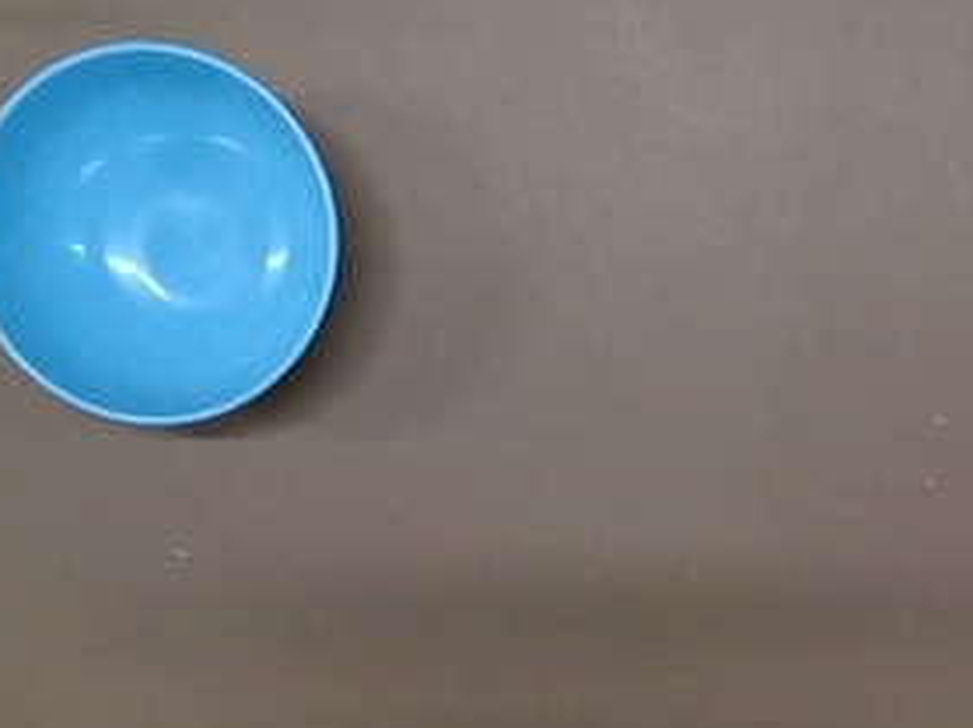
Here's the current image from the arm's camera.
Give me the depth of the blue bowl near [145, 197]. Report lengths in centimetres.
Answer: The depth is 52.5 cm.
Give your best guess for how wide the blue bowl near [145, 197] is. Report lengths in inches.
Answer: It measures about 5.4 in.
